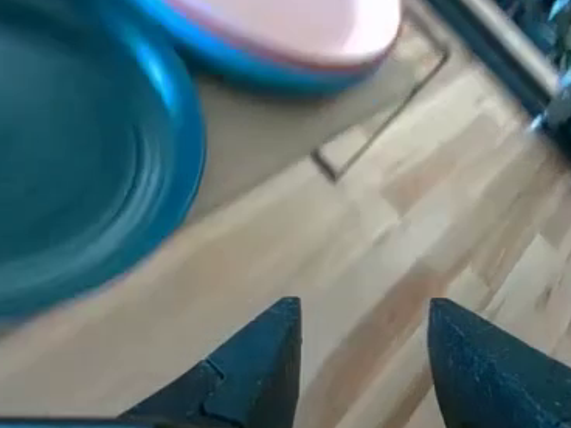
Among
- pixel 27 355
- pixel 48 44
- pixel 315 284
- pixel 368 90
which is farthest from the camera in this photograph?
pixel 315 284

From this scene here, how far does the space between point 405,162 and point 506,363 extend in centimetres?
52.1

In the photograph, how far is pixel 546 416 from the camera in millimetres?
59

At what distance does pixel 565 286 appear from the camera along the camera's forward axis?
0.59 m

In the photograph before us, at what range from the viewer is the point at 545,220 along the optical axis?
2.096ft

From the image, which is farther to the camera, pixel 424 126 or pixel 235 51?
pixel 424 126

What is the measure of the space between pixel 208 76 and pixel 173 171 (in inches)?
2.98

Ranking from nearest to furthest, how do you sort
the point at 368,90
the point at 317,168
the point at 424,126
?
the point at 368,90 < the point at 317,168 < the point at 424,126

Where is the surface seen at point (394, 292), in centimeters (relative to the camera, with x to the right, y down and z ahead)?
(10.5, 7.5, 47.2)

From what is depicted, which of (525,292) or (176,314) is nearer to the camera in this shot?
(176,314)

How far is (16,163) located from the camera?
0.23m

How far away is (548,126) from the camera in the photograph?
0.75 meters

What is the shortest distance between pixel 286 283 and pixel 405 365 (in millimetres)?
131

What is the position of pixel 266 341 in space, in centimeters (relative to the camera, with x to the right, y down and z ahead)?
(-0.3, 2.1, 8.1)

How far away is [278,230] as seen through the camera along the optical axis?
1.484 ft

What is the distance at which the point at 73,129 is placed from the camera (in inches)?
9.65

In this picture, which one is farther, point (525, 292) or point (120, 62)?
point (525, 292)

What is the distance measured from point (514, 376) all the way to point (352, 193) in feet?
1.48

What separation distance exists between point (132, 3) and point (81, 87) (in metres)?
0.05

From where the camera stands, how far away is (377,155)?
22.01 inches

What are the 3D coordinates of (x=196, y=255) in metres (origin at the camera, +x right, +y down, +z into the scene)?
(-0.070, 0.033, 0.407)

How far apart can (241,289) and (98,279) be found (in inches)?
8.77

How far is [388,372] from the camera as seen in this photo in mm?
424
